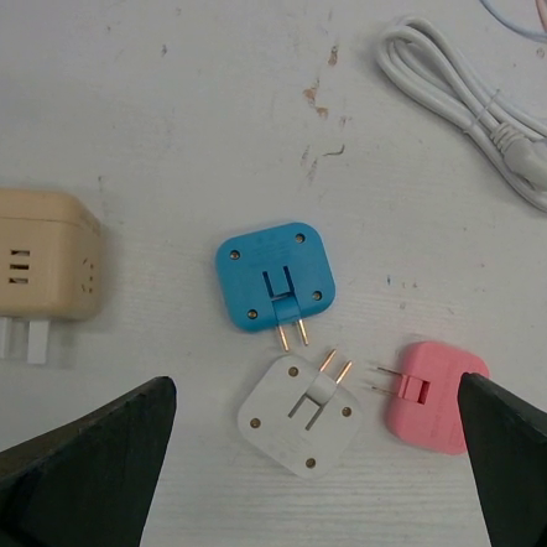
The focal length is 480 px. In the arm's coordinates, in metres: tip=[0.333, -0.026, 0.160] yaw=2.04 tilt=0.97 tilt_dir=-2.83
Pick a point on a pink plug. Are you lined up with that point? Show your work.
Pink plug: pixel (423, 415)
Where the gripper would land if lowered vertically: (276, 367)
Error right in the image ≈ 0.091 m
Error up in the image ≈ -0.029 m
Image right, in the arm's axes = (cos(yaw), sin(yaw)) = (cos(2.04), sin(2.04)) = (-0.452, 0.892)
Image up, in the arm's axes = (-sin(yaw), cos(yaw)) = (-0.892, -0.452)
Move = error right × image right + error up × image up = 0.091 × (-0.452, 0.892) + (-0.029) × (-0.892, -0.452) = (-0.015, 0.094) m
Target = tip + move = (0.333, -0.026) + (-0.015, 0.094) = (0.318, 0.068) m
Length of the move = √((-0.015)² + 0.094²) = 0.095 m
Lined up (within 0.02 m)? 0.095 ≥ 0.02, so no
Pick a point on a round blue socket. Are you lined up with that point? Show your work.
Round blue socket: pixel (275, 271)
Where the gripper would land if lowered vertically: (276, 367)
Error right in the image ≈ -0.002 m
Error up in the image ≈ 0.055 m
Image right, in the arm's axes = (cos(yaw), sin(yaw)) = (cos(2.04), sin(2.04)) = (-0.452, 0.892)
Image up, in the arm's axes = (-sin(yaw), cos(yaw)) = (-0.892, -0.452)
Move = error right × image right + error up × image up = -0.002 × (-0.452, 0.892) + 0.055 × (-0.892, -0.452) = (-0.048, -0.027) m
Target = tip + move = (0.333, -0.026) + (-0.048, -0.027) = (0.285, -0.053) m
Length of the move = √((-0.048)² + (-0.027)²) = 0.055 m
Lined up (within 0.02 m)? 0.055 ≥ 0.02, so no
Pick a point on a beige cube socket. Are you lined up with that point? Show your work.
Beige cube socket: pixel (21, 250)
Where the gripper would land if lowered vertically: (276, 367)
Error right in the image ≈ -0.119 m
Error up in the image ≈ 0.053 m
Image right, in the arm's axes = (cos(yaw), sin(yaw)) = (cos(2.04), sin(2.04)) = (-0.452, 0.892)
Image up, in the arm's axes = (-sin(yaw), cos(yaw)) = (-0.892, -0.452)
Move = error right × image right + error up × image up = -0.119 × (-0.452, 0.892) + 0.053 × (-0.892, -0.452) = (0.007, -0.130) m
Target = tip + move = (0.333, -0.026) + (0.007, -0.130) = (0.340, -0.156) m
Length of the move = √(0.007² + (-0.130)²) = 0.130 m
Lined up (within 0.02 m)? 0.130 ≥ 0.02, so no
